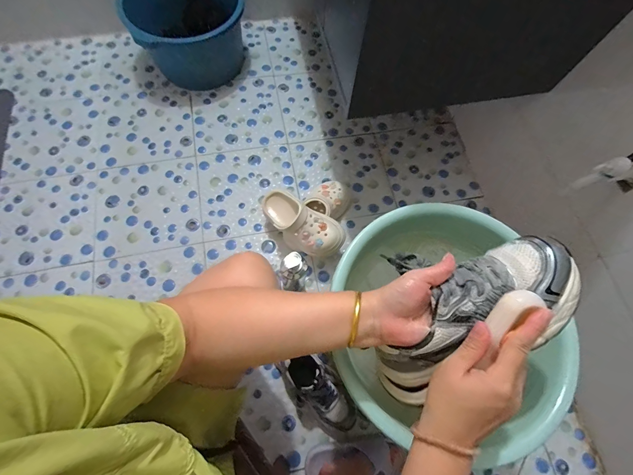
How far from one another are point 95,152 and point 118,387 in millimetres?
1029

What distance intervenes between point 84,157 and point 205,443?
96.6 centimetres

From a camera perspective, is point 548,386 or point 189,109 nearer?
point 548,386

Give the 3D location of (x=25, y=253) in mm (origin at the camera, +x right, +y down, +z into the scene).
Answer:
(-816, 46, 827)

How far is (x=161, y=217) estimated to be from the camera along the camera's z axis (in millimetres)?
868

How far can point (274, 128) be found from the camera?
3.215ft

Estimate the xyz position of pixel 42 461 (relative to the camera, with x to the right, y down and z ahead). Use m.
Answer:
(-0.126, 0.103, 0.136)

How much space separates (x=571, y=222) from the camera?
25.90 inches

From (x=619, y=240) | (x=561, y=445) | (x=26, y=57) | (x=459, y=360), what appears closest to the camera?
(x=459, y=360)

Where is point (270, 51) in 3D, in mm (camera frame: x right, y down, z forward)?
(-172, -694, 1097)

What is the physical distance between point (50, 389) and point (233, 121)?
3.150 feet

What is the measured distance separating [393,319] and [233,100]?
0.990 m

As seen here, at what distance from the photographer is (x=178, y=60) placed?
0.931 m

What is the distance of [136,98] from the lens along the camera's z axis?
1.023 metres

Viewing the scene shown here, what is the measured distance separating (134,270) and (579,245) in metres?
1.104

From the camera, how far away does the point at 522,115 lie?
0.809 metres

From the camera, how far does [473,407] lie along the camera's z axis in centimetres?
25.2

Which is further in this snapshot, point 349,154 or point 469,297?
point 349,154

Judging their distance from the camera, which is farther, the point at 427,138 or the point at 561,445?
the point at 427,138

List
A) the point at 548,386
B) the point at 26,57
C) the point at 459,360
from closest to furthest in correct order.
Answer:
the point at 459,360
the point at 548,386
the point at 26,57

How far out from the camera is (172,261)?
0.825 meters

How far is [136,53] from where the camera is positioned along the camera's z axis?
3.400 ft

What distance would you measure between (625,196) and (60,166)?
1.423 meters
